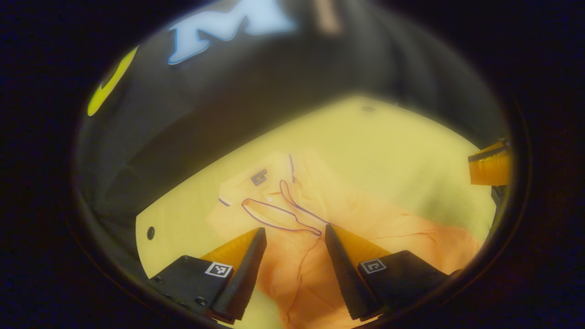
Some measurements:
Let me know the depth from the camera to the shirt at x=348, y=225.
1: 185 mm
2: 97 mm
1
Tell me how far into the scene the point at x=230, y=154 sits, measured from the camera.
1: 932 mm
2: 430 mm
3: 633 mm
2
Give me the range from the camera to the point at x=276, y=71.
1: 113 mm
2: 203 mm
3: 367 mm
3
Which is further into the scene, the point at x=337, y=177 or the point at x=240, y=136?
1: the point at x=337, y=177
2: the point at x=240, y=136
2
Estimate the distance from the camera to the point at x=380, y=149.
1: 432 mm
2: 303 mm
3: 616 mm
2
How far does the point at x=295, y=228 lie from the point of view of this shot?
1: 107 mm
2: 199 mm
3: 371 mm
2
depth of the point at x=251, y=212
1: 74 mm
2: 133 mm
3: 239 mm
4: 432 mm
3
